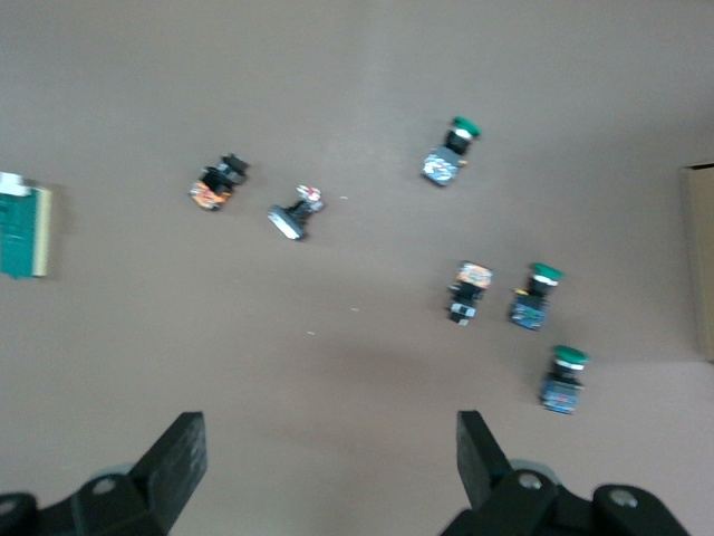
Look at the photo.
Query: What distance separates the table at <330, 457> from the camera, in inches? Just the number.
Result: 24
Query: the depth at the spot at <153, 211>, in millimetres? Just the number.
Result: 580
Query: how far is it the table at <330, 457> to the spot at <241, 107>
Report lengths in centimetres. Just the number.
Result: 48
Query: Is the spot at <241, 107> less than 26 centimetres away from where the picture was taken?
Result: no
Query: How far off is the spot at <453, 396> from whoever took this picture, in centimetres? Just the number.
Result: 57
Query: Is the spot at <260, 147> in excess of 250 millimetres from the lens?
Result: yes
